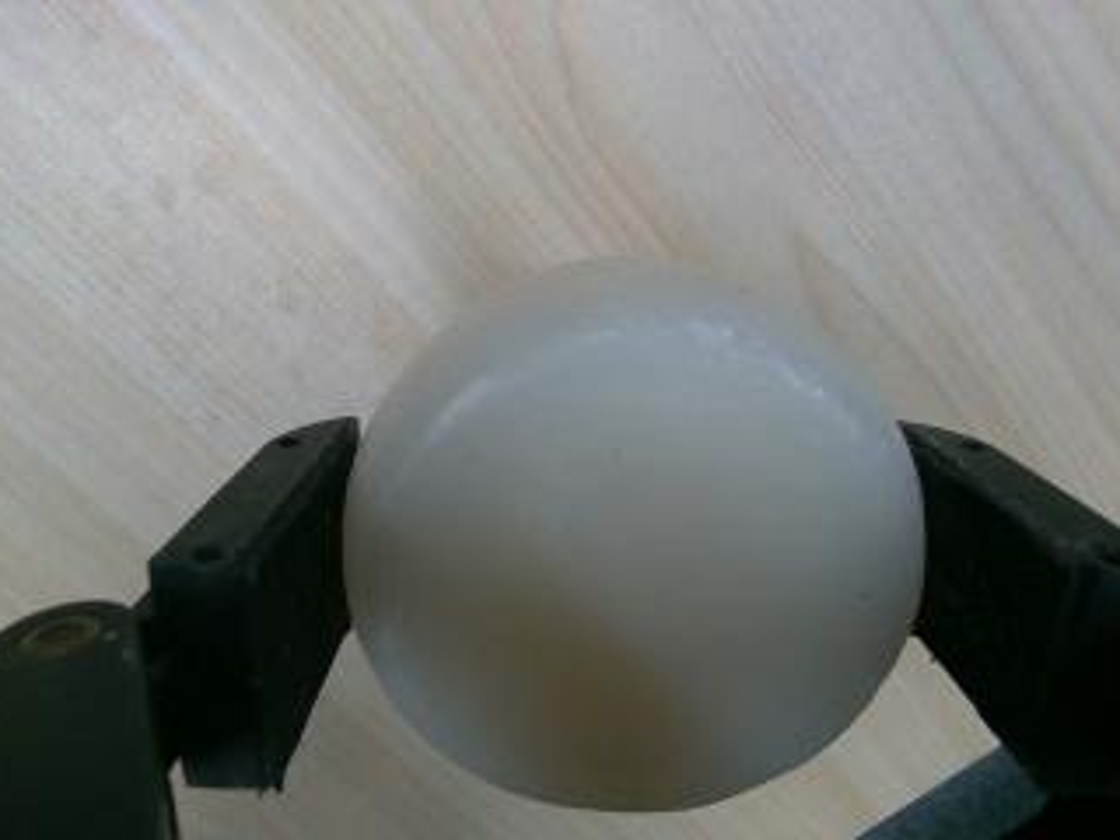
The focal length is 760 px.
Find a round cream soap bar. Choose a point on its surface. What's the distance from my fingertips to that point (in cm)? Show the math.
Where the fingertips would meet: at (615, 463), depth: about 11.2 cm
Round cream soap bar: at (635, 498), depth: about 7.0 cm
Ahead = object depth - fingertip depth = 7.0 - 11.2 = -4.2 cm
Right of the fingertips: about -0.2 cm
Down from the fingertips: about 0.1 cm
Distance = sqrt(ahead^2 + right^2 + down^2) = sqrt((-4.2)^2 + (-0.2)^2 + 0.1^2) = 4.2 cm
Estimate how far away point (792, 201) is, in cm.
15.2
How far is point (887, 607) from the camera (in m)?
0.074
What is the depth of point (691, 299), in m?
0.071
